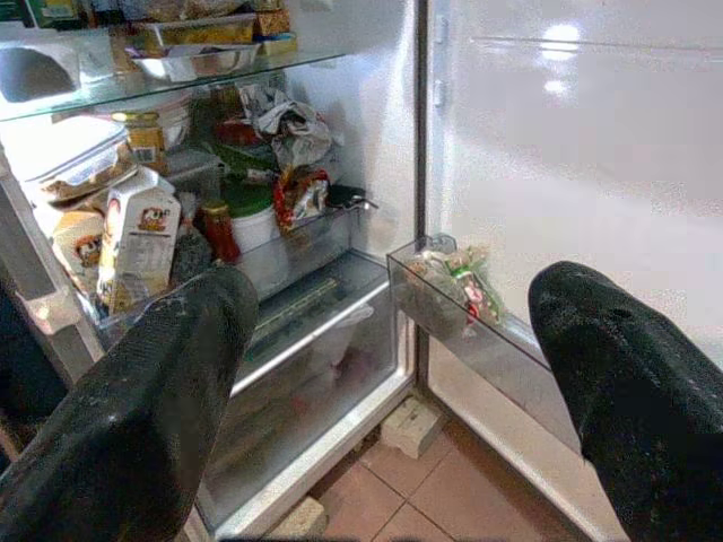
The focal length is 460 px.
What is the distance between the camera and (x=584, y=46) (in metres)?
0.469

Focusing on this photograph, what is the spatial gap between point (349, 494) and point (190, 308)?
893mm

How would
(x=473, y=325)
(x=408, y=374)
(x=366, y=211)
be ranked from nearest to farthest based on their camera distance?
(x=473, y=325), (x=366, y=211), (x=408, y=374)

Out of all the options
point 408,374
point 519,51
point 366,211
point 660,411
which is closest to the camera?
point 660,411

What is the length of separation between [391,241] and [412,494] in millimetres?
478

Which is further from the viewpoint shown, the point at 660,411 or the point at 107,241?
the point at 107,241

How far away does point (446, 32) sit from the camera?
0.583 meters

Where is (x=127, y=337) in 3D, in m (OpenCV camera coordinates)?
(-0.036, 0.010, 0.069)

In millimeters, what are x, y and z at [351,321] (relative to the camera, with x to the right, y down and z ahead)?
(-21, 85, 752)

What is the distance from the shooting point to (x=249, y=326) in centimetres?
9.9

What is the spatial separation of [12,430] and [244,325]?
2.241 feet

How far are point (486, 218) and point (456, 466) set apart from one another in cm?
52.5

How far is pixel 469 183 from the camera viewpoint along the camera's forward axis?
640 mm

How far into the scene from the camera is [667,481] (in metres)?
0.060

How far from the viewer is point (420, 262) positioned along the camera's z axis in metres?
0.661

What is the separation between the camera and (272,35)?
2.436ft

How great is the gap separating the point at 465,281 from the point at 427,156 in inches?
7.76

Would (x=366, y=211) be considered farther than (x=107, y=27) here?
Yes

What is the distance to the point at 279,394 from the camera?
70.2cm

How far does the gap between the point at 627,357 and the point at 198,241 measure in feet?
2.112

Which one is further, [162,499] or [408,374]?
[408,374]

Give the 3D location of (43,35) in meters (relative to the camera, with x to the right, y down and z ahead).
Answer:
(-0.322, -0.235, 0.458)

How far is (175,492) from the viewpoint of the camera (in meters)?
0.066
